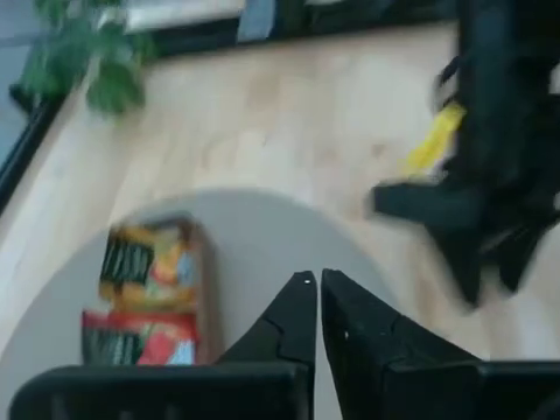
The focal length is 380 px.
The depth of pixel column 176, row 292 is 31.4 cm.
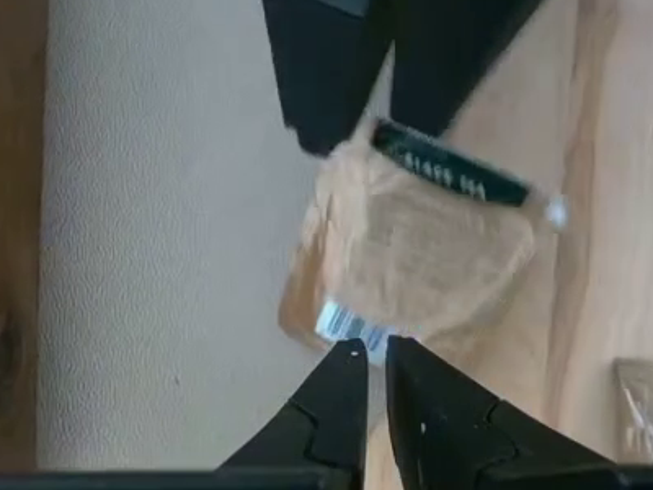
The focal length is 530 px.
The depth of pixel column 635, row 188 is 16.7 cm.
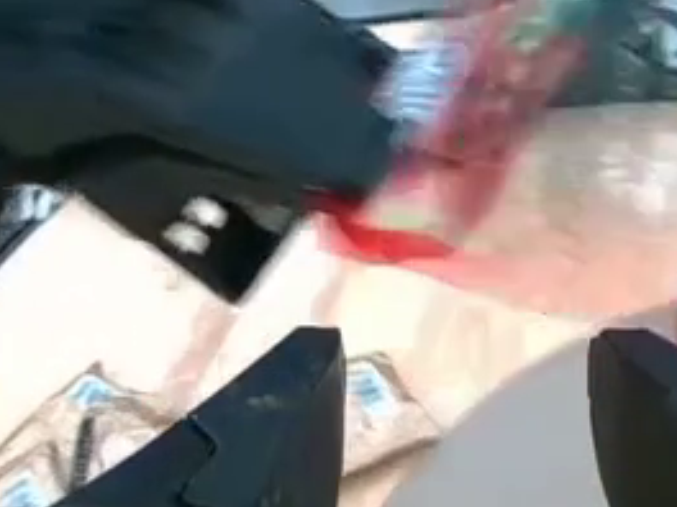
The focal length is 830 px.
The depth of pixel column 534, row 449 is 30.8 cm.
